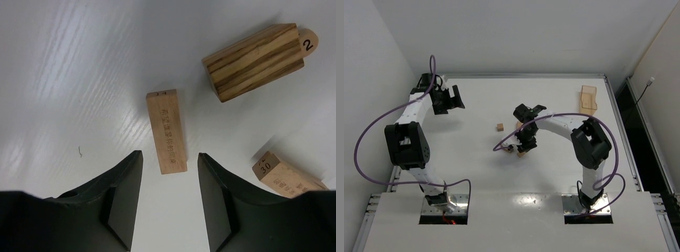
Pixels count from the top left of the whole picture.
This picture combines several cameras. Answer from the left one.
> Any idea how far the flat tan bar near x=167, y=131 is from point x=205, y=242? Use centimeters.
16.6cm
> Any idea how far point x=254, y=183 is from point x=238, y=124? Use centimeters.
7.3cm
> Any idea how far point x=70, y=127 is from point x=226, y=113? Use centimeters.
14.0cm
